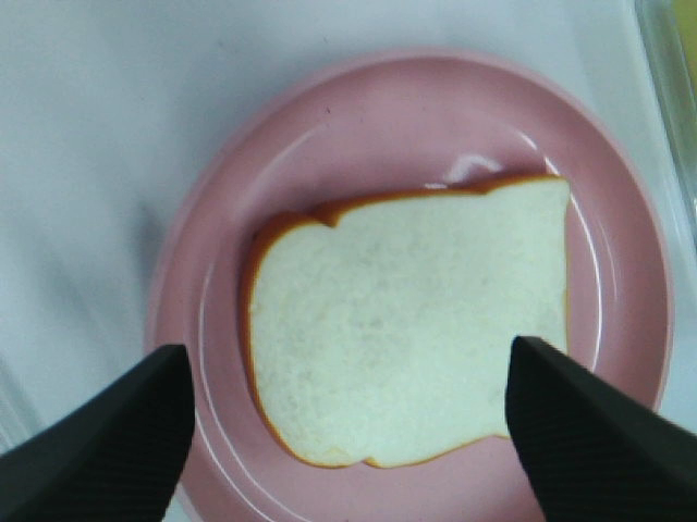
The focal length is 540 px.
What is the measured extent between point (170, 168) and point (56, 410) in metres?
0.094

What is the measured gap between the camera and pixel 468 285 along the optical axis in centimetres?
20.1

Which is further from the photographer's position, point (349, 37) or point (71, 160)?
point (349, 37)

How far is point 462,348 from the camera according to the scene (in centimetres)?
20.4

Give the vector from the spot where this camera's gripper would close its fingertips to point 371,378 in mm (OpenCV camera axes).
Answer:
(9, 20, 76)

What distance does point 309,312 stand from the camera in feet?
0.616

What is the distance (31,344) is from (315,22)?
0.153m

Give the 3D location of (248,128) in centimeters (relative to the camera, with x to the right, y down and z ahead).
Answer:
(-3.1, -3.4, 17.0)

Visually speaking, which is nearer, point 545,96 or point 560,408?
point 560,408

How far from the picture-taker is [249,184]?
19.1 cm

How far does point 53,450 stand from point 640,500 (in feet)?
0.265

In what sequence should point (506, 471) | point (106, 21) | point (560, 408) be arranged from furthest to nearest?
point (506, 471)
point (106, 21)
point (560, 408)

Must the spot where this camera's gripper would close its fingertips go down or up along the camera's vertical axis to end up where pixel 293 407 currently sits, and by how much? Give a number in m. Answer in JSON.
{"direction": "down", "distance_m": 0.029}

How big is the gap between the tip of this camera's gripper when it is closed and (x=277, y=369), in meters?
0.074

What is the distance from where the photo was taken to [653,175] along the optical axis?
0.258 meters

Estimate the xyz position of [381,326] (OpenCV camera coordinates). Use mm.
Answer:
(13, 32, 194)

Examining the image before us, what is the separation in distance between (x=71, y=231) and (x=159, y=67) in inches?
2.52

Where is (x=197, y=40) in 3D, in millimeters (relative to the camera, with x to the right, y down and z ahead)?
(-53, -69, 191)

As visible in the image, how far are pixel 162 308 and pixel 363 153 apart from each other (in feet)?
0.298

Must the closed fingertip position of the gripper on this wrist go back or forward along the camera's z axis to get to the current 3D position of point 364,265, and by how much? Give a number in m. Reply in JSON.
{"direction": "forward", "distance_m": 0.070}

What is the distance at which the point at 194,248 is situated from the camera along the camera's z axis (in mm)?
184

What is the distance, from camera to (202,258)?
0.188 metres

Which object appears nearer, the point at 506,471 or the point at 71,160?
the point at 71,160

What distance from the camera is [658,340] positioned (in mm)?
227

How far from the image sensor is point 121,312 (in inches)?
7.62

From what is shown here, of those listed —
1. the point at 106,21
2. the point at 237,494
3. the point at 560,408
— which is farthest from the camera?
the point at 237,494
